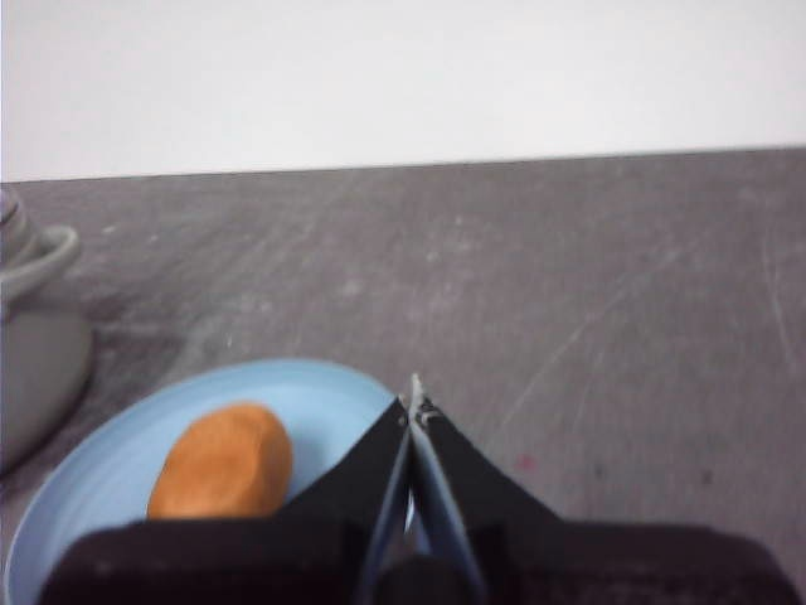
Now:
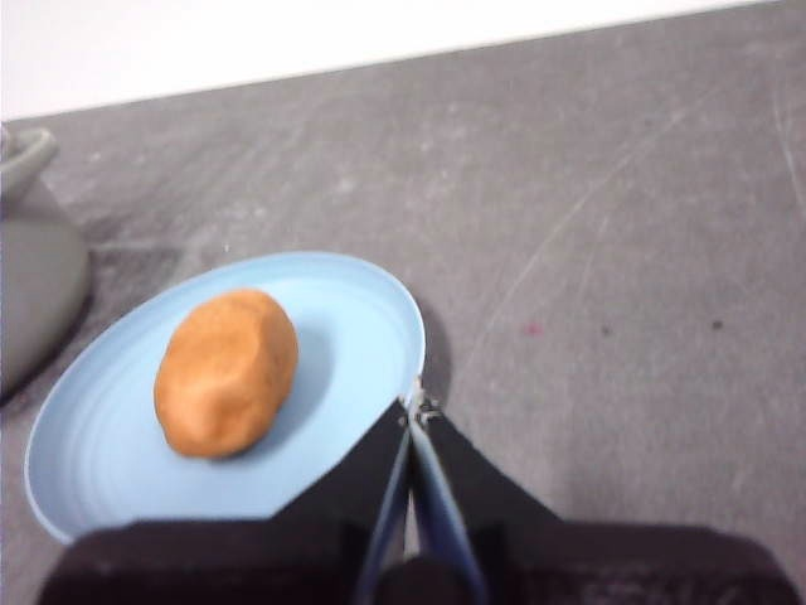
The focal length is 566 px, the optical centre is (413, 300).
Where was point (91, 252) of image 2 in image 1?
[94, 333]
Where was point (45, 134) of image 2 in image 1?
[72, 235]
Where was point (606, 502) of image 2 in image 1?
out of view
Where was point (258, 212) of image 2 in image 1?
[264, 307]
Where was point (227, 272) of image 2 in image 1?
[229, 373]
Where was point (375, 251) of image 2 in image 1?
[376, 361]
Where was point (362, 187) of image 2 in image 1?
[367, 291]
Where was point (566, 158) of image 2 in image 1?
[564, 284]
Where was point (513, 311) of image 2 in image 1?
[508, 442]
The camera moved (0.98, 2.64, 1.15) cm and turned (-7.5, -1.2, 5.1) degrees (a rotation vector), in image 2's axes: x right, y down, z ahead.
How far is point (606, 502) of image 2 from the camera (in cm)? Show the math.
Same point in image 1: out of view, so can't triangulate
Depth by eye ≈ 22.4 cm
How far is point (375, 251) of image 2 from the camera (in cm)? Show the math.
Same point in image 1: (376, 361)
Lens distortion: small
With the camera's turn undone = (376, 361) rotated by (7.5, 1.2, -5.1) degrees = (390, 289)
Shift in y = 289 - 251 = 38 px
Pixels from centre = 289 - 300 = -11 px
Depth = (focal length · move down - pixels from centre · move ahead) / shift = (566 · 2.64 - (-11) · 1.15) / 38 = (1494.24 - (-12.65)) / 38 = 1506.89 / 38 = 39.7 cm
